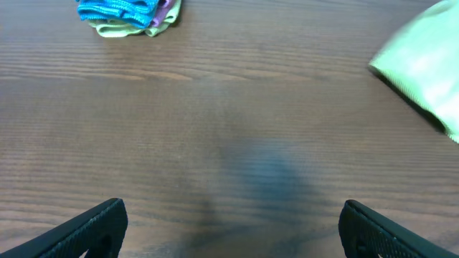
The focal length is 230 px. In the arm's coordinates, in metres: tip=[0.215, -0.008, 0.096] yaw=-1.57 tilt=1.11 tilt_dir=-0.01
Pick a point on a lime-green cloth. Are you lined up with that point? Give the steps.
Lime-green cloth: pixel (417, 60)
Where the gripper would land if lowered vertically: (225, 257)
Gap right in the picture: about 0.224 m
Gap up in the picture: about 0.204 m
Picture right, in the arm's axes = (cos(yaw), sin(yaw)) = (cos(-1.57), sin(-1.57)) = (0.001, -1.000)
Picture up, in the arm's axes = (-sin(yaw), cos(yaw)) = (1.000, 0.001)
Move = gap right * picture right + gap up * picture up = 0.224 * (0.001, -1.000) + 0.204 * (1.000, 0.001) = (0.204, -0.224) m
Goal = tip + move = (0.215, -0.008) + (0.204, -0.224) = (0.419, -0.232) m
Distance to move = sqrt(0.204^2 + (-0.224)^2) = 0.303 m
Lined up (within 0.02 m)? 0.303 >= 0.02, so no
